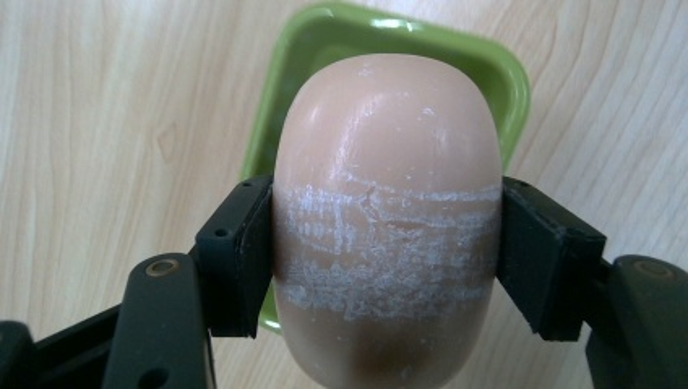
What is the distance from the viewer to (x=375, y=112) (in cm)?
6.5

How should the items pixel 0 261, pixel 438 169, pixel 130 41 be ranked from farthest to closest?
pixel 0 261 > pixel 130 41 > pixel 438 169

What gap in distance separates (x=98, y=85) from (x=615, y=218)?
0.254 meters

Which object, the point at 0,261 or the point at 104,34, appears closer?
the point at 104,34

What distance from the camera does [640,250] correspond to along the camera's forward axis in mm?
142

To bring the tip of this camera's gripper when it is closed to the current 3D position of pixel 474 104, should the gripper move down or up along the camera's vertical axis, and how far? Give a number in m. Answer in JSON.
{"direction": "up", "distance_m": 0.020}

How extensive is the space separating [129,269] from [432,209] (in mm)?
193

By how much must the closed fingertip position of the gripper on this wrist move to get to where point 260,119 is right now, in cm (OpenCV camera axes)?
(-4.1, -3.0, 2.0)

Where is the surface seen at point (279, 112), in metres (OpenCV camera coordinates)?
(-0.024, -0.031, 0.133)

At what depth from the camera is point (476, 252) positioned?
0.238 ft

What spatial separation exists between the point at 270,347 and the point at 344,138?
0.519 ft

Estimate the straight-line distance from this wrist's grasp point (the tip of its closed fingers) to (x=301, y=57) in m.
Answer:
0.061

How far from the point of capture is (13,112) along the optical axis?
0.666ft

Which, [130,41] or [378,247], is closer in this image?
[378,247]

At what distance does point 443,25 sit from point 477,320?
12.1 centimetres

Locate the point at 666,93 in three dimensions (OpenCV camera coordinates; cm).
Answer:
(12.2, -3.9, 13.3)

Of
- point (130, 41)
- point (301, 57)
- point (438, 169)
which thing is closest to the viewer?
point (438, 169)

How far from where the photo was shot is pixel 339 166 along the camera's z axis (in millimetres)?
66

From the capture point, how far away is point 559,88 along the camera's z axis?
141 mm

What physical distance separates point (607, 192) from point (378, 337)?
0.124 metres

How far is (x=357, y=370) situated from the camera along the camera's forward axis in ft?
0.253

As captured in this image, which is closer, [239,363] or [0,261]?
[239,363]

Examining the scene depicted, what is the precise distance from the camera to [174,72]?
175 mm

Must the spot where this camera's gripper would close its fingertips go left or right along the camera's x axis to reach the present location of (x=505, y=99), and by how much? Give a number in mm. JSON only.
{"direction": "right", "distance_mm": 44}

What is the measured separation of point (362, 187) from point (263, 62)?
0.405 feet

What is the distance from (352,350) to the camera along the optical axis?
7.5 cm

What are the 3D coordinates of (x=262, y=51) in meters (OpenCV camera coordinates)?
(-0.038, -0.067, 0.164)
